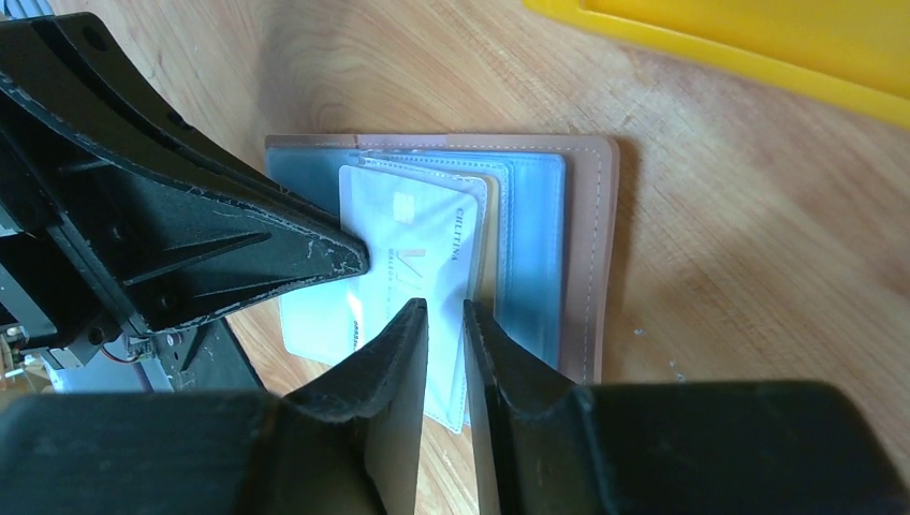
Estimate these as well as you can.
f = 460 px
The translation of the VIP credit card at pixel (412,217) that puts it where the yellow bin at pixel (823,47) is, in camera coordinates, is 2.6 inches to the right, 0.7 inches up and 3.6 inches back.
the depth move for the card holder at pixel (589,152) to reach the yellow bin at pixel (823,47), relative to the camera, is closer
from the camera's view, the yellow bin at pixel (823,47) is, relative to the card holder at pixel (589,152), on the right.
